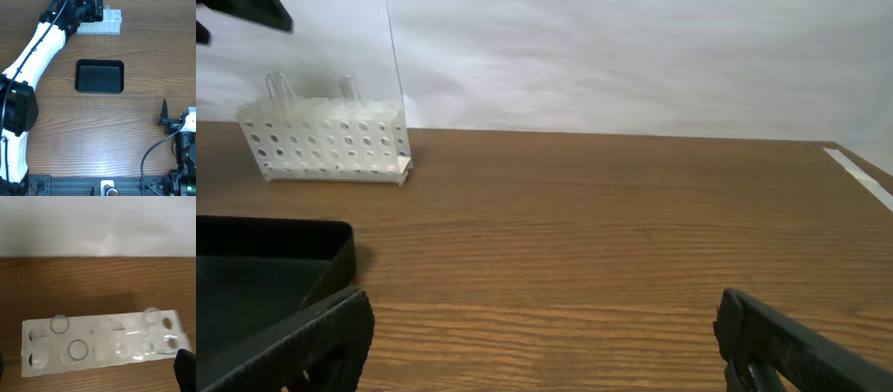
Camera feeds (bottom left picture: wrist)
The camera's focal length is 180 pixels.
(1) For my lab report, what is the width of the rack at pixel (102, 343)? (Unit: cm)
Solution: Looks like 5.3 cm.
